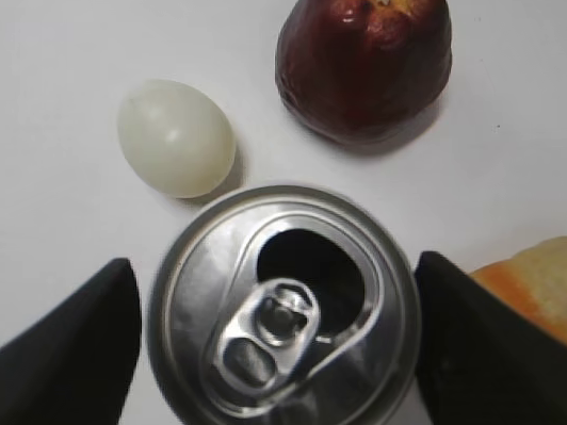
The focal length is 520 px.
Depth-wise, the spot at pixel (128, 23) exceeds the cola at pixel (285, 316) by 0.165 m.
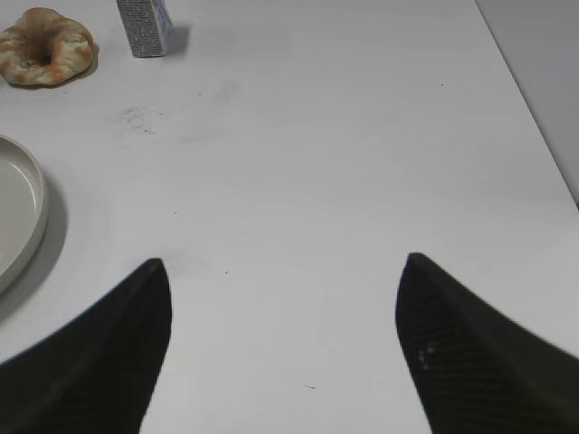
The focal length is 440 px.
Depth-wise, the bare table at pixel (362, 136) exceeds the spot at pixel (67, 280) by 0.082 m.
